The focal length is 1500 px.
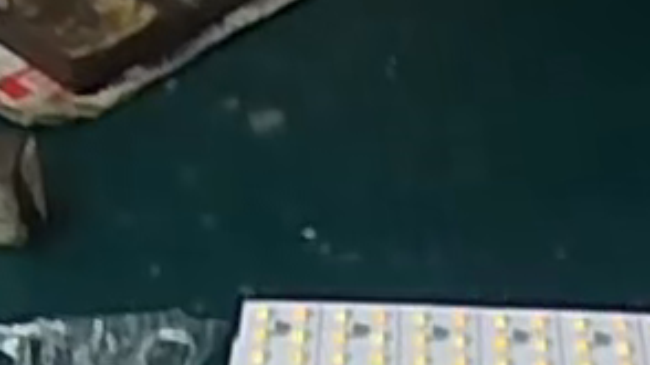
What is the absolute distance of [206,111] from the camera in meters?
0.452

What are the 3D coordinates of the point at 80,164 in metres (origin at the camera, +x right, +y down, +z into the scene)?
(-0.071, -0.005, 0.433)

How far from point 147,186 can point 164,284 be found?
4.0 cm

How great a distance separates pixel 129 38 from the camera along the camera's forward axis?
0.457 meters

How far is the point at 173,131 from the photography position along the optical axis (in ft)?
1.455

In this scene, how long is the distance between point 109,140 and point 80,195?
2.3 cm

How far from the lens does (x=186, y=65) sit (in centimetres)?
46.8

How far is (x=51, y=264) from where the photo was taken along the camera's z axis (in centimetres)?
40.6

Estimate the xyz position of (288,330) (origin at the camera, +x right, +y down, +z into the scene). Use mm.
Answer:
(-8, 34, 349)

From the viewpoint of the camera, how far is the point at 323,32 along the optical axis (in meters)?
0.493

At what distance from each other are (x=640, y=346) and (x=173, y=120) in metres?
0.165

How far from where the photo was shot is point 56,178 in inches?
16.82

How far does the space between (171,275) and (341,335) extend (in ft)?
0.230

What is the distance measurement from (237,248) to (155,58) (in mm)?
89

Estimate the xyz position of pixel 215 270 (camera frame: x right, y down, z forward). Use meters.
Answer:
(-0.029, 0.024, 0.399)

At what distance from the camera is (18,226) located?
40.0 centimetres

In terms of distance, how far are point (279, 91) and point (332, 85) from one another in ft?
0.061

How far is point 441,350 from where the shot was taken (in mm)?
343
